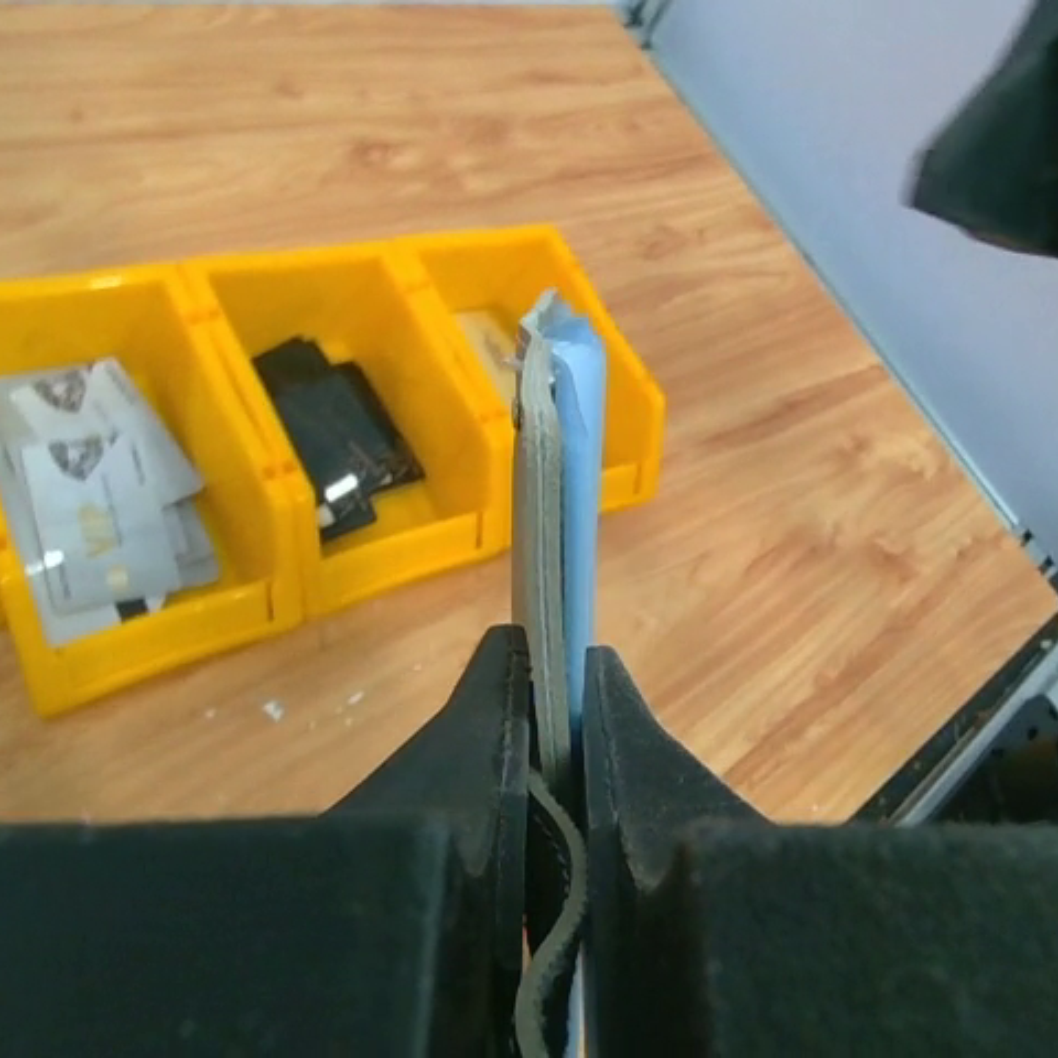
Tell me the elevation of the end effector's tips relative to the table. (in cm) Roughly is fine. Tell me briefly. The tips are 33 centimetres up.
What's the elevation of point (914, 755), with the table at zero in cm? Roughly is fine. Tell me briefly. It's 0 centimetres up.
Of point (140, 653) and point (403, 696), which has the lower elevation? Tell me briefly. It's point (403, 696).
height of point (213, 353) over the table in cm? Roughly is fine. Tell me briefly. Its height is 8 centimetres.
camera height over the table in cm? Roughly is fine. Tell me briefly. It's 45 centimetres up.
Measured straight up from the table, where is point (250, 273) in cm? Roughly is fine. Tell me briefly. It's 7 centimetres up.
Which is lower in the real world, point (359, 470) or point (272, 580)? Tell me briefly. It's point (359, 470).
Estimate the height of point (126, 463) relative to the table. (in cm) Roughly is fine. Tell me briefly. It's 2 centimetres up.
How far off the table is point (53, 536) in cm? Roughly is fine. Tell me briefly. Its height is 2 centimetres.
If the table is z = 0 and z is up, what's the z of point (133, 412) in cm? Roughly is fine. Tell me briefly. Its height is 2 centimetres.
